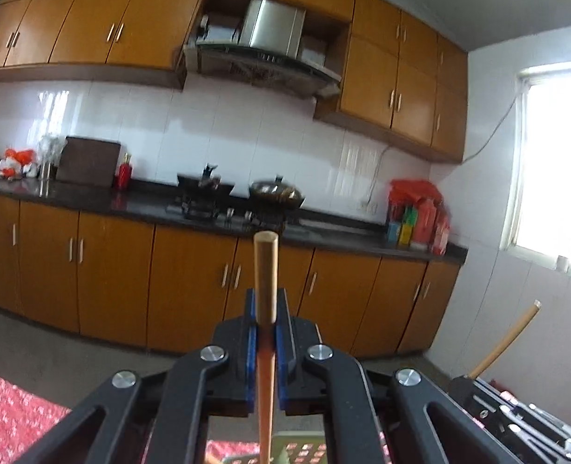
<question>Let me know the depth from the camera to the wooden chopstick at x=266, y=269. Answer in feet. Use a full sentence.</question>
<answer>The distance between the camera and the wooden chopstick at x=266, y=269 comes out to 0.3 ft.</answer>
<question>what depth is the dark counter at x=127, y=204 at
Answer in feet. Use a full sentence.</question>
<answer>The distance between the camera and the dark counter at x=127, y=204 comes out to 4.0 ft.</answer>
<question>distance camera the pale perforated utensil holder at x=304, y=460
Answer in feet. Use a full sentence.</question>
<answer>The distance from the camera to the pale perforated utensil holder at x=304, y=460 is 0.8 ft.</answer>
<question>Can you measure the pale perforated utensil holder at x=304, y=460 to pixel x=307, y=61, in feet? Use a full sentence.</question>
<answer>A string stretched from the pale perforated utensil holder at x=304, y=460 to pixel x=307, y=61 would measure 5.1 ft.</answer>
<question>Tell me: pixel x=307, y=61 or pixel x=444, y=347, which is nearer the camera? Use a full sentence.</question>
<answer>Of pixel x=307, y=61 and pixel x=444, y=347, the camera is closer to pixel x=307, y=61.</answer>
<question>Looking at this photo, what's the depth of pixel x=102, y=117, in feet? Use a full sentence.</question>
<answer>The depth at pixel x=102, y=117 is 4.8 ft.</answer>
